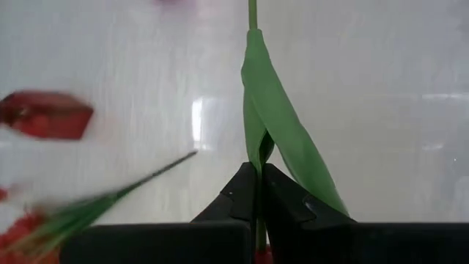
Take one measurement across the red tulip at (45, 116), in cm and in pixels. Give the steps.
True size ≈ 5.6 cm
Endpoints: (45, 138), (47, 92)
Size in pixels = √((47 - 45)² + (138 - 92)²) = 46 px
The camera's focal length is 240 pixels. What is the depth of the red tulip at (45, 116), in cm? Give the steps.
Depth = focal length × true size / size in pixels = 240 × 5.6 / 46 = 29.2 cm
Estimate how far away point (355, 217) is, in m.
0.311
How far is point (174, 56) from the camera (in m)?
0.318
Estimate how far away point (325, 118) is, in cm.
31.0
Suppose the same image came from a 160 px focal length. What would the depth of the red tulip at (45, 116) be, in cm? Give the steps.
Depth = focal length × true size / size in pixels = 160 × 5.6 / 46 = 19.5 cm
